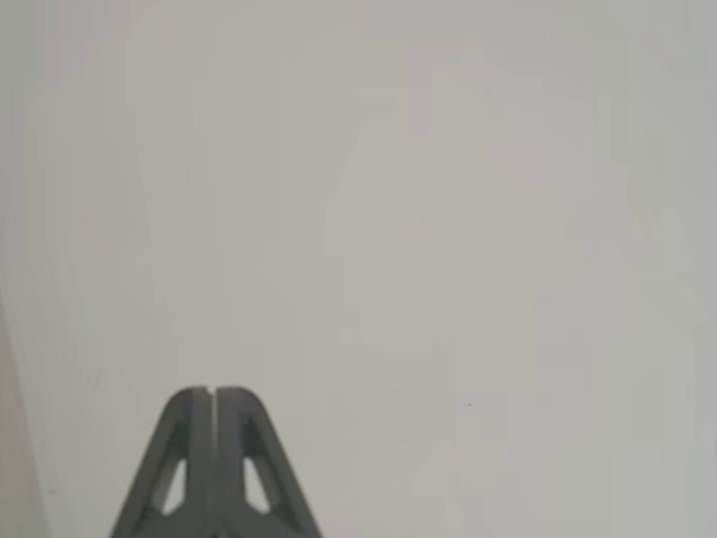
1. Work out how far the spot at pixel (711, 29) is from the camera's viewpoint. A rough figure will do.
51 centimetres.
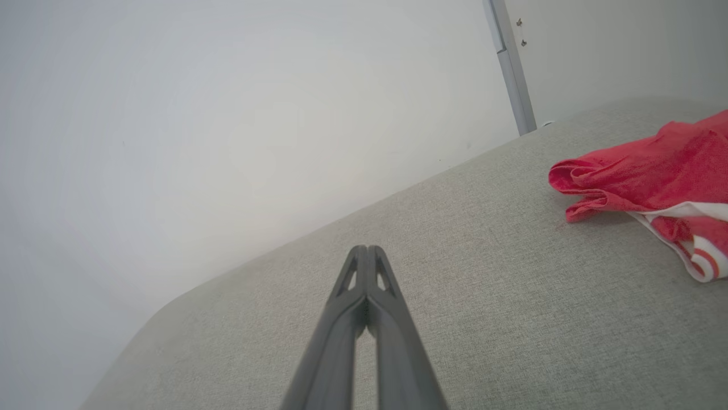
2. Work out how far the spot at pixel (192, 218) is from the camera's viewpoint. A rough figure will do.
67 centimetres.
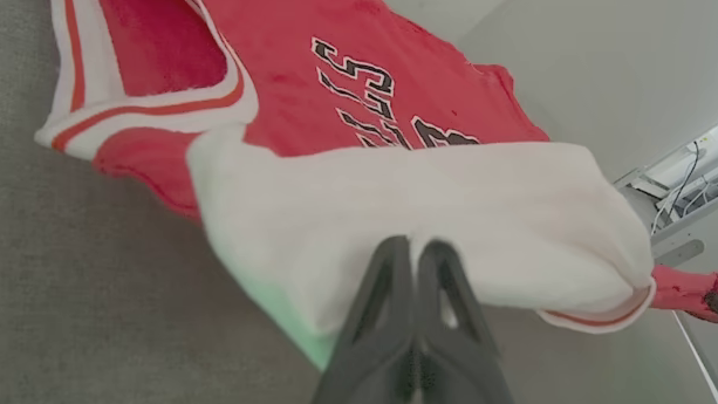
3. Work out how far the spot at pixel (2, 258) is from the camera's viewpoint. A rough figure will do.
18 centimetres.
